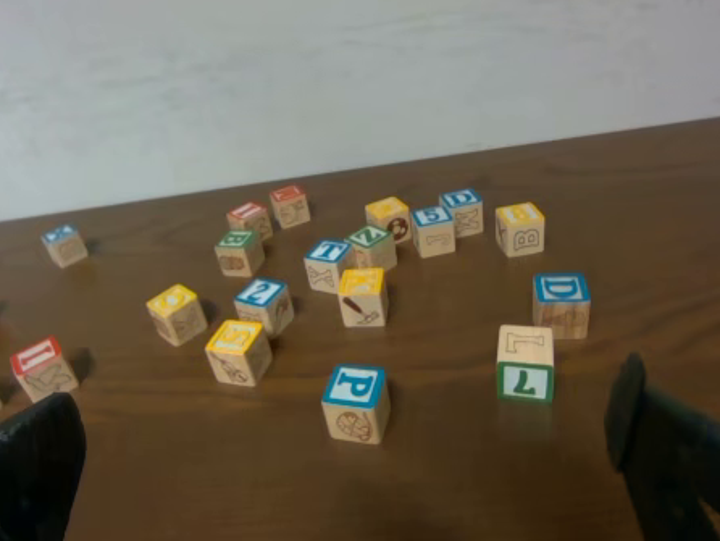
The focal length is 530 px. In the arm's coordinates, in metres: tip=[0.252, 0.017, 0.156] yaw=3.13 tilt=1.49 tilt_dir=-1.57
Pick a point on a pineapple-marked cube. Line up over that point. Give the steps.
Pineapple-marked cube: pixel (523, 348)
Going straight down, the gripper lands: below the picture
Gap right in the picture ≈ 0.079 m
Gap up in the picture ≈ 0.163 m
Picture right, in the arm's axes = (cos(yaw), sin(yaw)) = (cos(3.13), sin(3.13)) = (-1.000, 0.012)
Picture up, in the arm's axes = (-sin(yaw), cos(yaw)) = (-0.012, -1.000)
Move = gap right * picture right + gap up * picture up = 0.079 * (-1.000, 0.012) + 0.163 * (-0.012, -1.000) = (-0.081, -0.162) m
New position = tip + move = (0.252, 0.017) + (-0.081, -0.162) = (0.171, -0.145) m
Length of the move = sqrt((-0.081)^2 + (-0.162)^2) = 0.181 m
Lined up already (within 0.02 m)? 0.181 >= 0.02, so no
